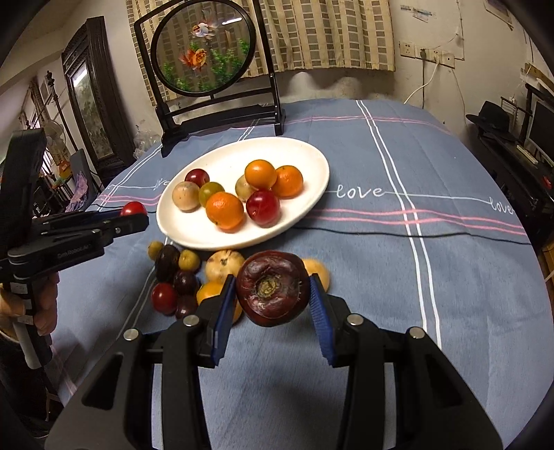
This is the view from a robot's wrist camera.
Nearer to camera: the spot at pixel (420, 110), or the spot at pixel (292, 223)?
The nearer to the camera, of the spot at pixel (420, 110) and the spot at pixel (292, 223), is the spot at pixel (292, 223).

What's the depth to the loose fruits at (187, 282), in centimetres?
In camera coordinates, the loose fruits at (187, 282) has a depth of 19.8 cm.

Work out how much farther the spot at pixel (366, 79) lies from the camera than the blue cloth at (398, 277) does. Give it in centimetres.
The range offset of the spot at pixel (366, 79) beyond the blue cloth at (398, 277) is 65.2 cm.

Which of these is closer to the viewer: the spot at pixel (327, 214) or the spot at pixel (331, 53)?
Of the spot at pixel (331, 53) and the spot at pixel (327, 214), the one nearer the lens is the spot at pixel (327, 214).

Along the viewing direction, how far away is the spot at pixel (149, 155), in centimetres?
Seen from the camera, the spot at pixel (149, 155) lies at a depth of 54.3 cm.

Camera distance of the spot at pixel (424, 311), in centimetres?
Along the camera's viewing axis, the spot at pixel (424, 311) is 14.6 cm out.

